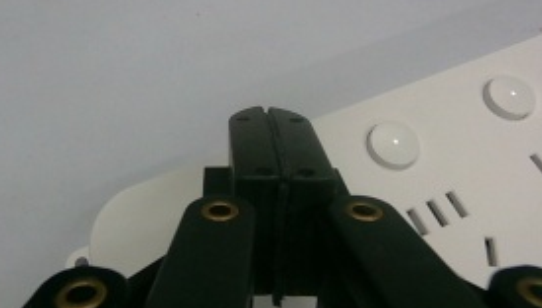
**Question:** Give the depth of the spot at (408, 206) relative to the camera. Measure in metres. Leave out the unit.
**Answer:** 0.12

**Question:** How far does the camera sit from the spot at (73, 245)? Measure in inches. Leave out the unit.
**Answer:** 5

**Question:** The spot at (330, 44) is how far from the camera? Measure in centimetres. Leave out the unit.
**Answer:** 18

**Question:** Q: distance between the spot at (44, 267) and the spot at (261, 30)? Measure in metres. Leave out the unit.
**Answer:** 0.12

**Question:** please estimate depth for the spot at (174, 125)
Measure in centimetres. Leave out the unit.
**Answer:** 16

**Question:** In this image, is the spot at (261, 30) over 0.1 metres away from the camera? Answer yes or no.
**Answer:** yes

